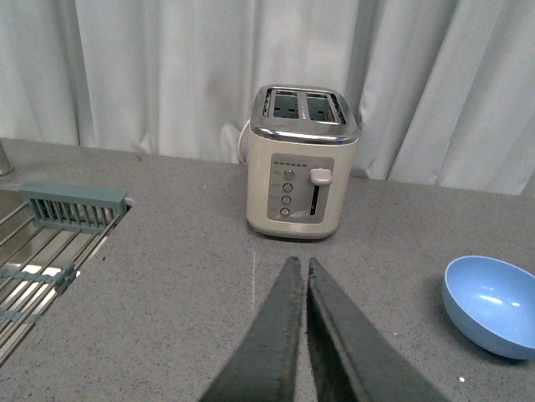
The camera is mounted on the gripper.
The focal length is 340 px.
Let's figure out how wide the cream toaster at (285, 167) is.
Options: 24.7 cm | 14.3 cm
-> 14.3 cm
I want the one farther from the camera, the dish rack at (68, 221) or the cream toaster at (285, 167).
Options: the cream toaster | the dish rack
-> the dish rack
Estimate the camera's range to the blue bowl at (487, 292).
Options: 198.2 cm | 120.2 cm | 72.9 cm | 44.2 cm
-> 44.2 cm
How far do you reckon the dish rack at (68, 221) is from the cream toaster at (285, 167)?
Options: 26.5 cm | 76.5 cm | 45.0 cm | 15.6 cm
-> 45.0 cm
